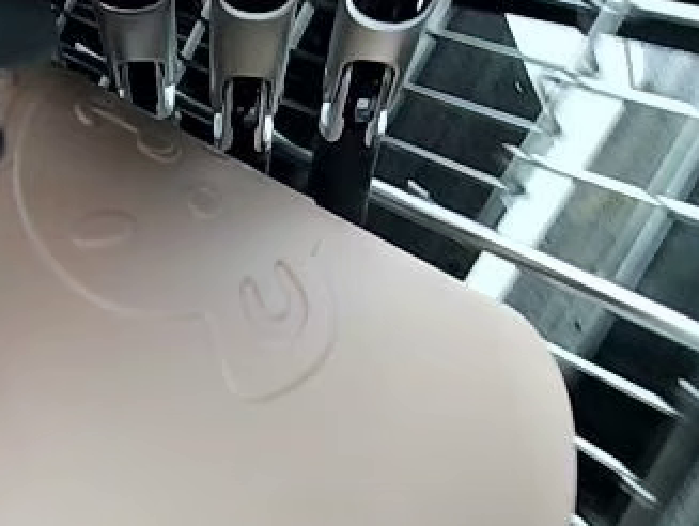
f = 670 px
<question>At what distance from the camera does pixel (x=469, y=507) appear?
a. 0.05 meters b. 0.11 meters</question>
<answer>b</answer>
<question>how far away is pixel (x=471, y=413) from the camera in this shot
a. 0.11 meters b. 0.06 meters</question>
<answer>a</answer>
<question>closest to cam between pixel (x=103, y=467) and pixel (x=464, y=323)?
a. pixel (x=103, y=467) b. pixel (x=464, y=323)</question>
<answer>a</answer>
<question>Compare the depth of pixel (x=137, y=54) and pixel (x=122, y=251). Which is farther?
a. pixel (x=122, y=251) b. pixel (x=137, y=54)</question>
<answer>b</answer>
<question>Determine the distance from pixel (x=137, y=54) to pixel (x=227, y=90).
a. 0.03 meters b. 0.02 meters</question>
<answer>b</answer>
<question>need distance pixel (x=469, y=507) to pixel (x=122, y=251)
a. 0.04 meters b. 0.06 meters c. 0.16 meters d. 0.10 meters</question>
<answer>b</answer>
